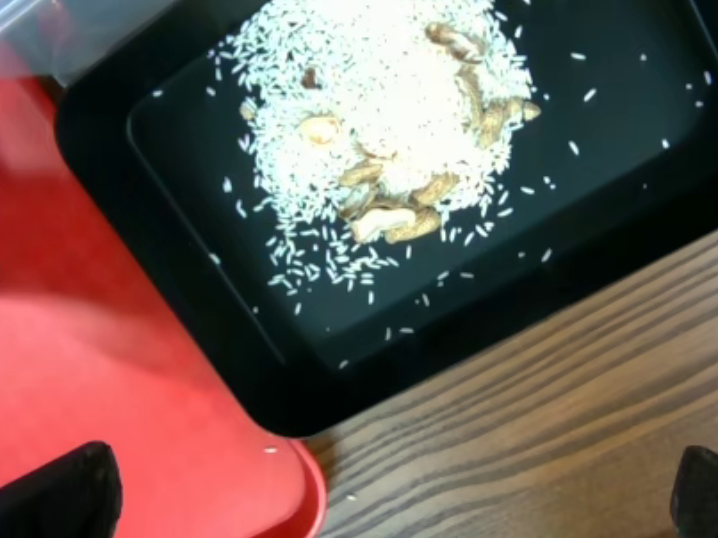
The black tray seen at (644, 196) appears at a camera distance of two hundred sixty-three millimetres.
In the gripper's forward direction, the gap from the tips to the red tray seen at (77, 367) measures one hundred ninety-three millimetres.
